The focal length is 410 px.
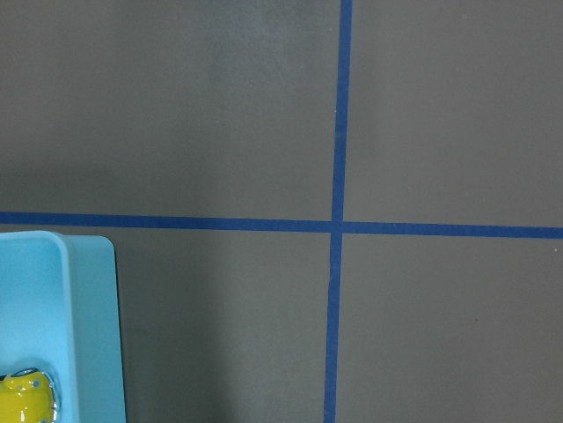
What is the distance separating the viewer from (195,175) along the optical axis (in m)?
0.352

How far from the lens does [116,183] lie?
34.8 centimetres

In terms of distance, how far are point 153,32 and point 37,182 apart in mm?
163

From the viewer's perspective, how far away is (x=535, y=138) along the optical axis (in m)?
0.366

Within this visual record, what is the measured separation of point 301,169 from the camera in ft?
1.169

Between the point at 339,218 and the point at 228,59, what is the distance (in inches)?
6.67

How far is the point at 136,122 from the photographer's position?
1.146 ft

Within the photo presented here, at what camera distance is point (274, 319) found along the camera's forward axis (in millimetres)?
356

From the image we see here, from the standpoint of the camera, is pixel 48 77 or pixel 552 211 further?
pixel 552 211

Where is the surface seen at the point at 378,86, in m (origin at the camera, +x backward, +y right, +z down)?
(-0.359, 0.086, -0.109)

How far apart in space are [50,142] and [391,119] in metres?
0.295

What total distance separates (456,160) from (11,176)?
0.386m

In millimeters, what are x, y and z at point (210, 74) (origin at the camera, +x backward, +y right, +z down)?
(-352, -62, -118)

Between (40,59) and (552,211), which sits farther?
(552,211)

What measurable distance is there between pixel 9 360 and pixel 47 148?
0.592 ft

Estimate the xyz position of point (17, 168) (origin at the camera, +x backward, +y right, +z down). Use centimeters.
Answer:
(-34.4, -22.5, -3.5)

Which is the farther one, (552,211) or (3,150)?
(552,211)

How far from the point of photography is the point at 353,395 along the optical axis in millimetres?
360

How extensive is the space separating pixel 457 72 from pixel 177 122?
25.3cm

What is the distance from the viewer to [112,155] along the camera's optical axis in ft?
1.142

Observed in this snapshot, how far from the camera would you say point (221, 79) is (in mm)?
353
